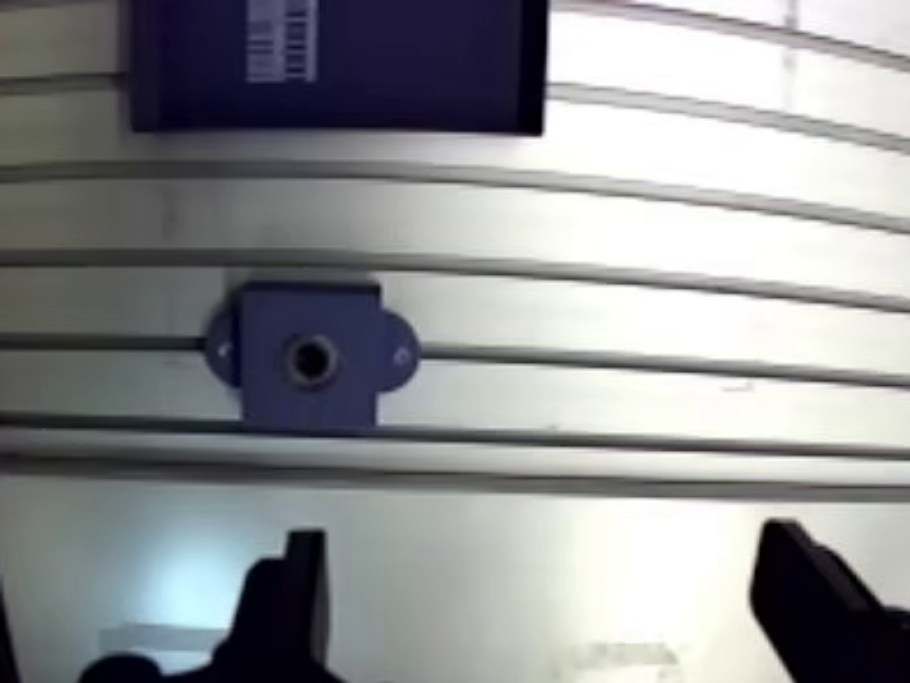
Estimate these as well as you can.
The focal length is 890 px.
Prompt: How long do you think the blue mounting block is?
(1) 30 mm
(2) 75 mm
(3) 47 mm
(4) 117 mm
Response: 4

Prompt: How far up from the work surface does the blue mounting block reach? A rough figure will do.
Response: 21 mm.

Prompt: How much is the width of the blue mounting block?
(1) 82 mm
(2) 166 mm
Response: 1

